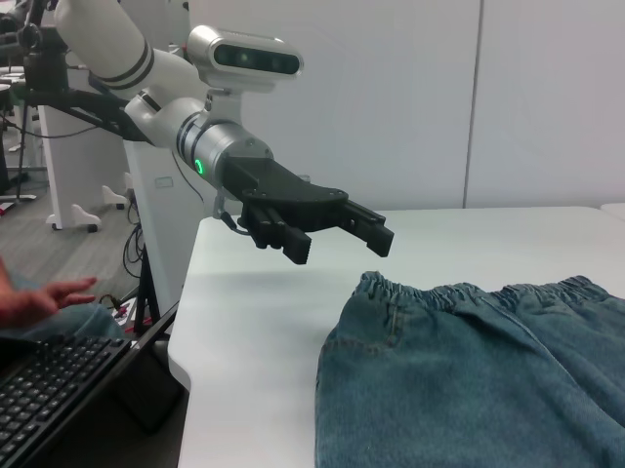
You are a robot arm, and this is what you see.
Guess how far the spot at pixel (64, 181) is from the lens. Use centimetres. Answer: approximately 269cm
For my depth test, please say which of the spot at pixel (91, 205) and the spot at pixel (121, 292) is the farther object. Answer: the spot at pixel (91, 205)
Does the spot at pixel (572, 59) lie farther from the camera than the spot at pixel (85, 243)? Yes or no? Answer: no
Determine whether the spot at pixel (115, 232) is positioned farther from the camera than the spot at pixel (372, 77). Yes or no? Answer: yes
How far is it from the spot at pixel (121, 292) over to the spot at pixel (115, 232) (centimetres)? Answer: approximately 70cm
